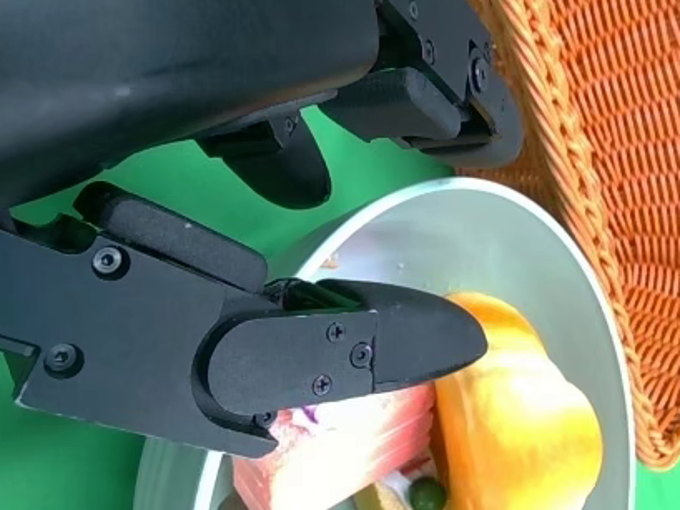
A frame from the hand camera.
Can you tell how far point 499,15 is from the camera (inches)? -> ~10 inches
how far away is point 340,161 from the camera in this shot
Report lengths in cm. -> ~29 centimeters
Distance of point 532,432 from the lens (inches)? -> ~8 inches
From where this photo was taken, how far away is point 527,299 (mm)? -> ~269 millimeters
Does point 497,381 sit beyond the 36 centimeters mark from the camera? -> Nope
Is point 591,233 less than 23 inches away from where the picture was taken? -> Yep
